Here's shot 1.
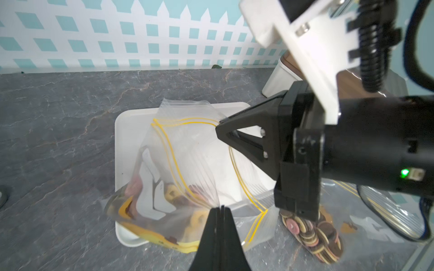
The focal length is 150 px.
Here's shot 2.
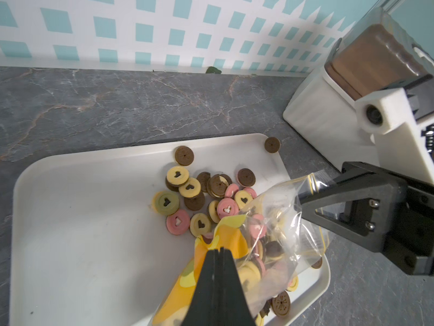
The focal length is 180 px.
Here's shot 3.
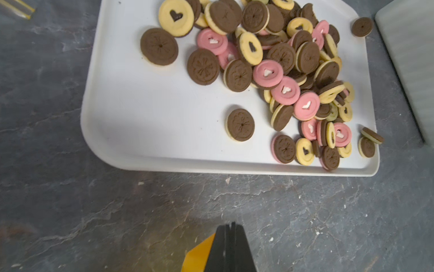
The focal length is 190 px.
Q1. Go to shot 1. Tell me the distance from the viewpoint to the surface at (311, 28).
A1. 8.2 centimeters

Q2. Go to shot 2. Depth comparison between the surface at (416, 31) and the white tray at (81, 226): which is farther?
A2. the surface at (416, 31)

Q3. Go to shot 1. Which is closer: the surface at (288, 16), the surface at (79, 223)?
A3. the surface at (288, 16)

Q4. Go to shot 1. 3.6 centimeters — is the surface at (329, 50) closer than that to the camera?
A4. no

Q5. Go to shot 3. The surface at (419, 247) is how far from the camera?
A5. 33.2 centimeters

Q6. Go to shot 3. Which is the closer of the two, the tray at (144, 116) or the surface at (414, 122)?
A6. the tray at (144, 116)

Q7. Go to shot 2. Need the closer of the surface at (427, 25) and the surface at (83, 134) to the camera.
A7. the surface at (83, 134)

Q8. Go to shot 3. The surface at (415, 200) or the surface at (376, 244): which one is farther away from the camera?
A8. the surface at (415, 200)

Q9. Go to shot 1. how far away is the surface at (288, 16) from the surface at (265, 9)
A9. 1.5 centimeters

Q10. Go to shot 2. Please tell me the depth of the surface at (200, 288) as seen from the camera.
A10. 7.0 centimeters

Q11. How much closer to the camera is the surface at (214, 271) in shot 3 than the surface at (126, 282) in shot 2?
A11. 13.4 centimeters

